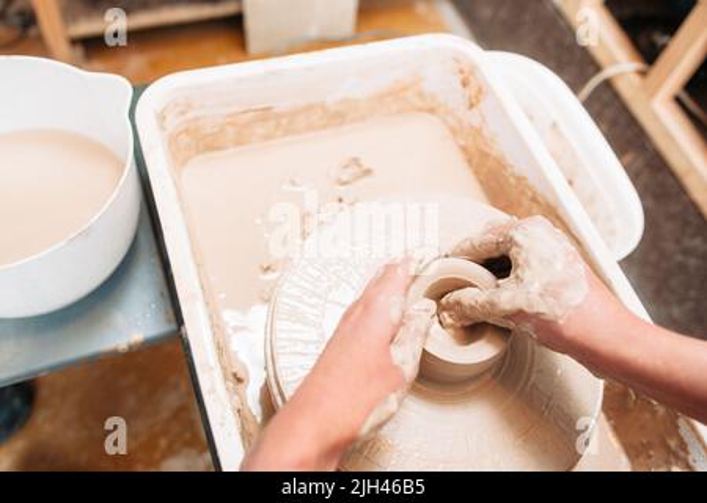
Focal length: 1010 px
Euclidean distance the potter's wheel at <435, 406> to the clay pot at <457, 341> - 2.4 inches
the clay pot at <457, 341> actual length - 3.8 inches
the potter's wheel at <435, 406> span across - 11.2 inches
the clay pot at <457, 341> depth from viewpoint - 31.8 inches
